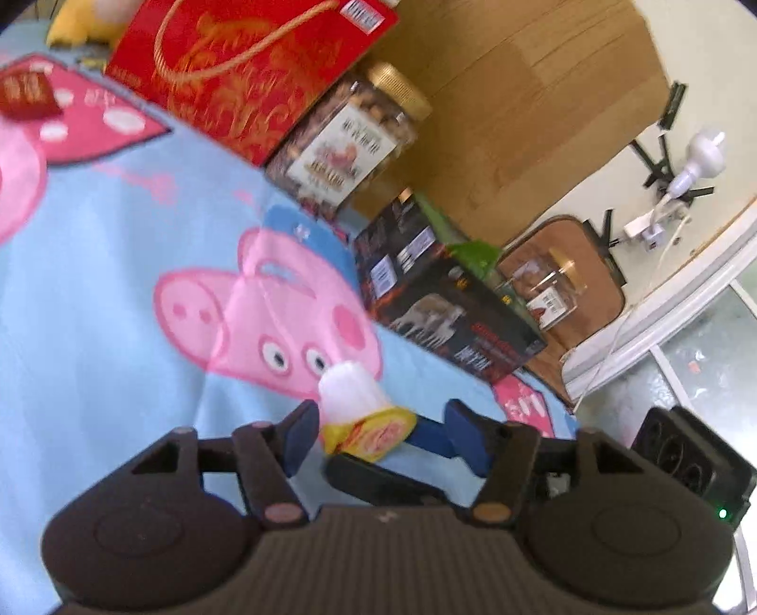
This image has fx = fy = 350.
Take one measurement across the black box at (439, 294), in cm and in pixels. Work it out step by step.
Physical size ≈ 22.1 cm
Endpoints: (368, 225), (516, 368)
Size in the image = sqrt((516 - 368)^2 + (368 - 225)^2) = 206 px
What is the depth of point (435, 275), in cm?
26.2
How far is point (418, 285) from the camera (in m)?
0.266
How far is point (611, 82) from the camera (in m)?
0.347
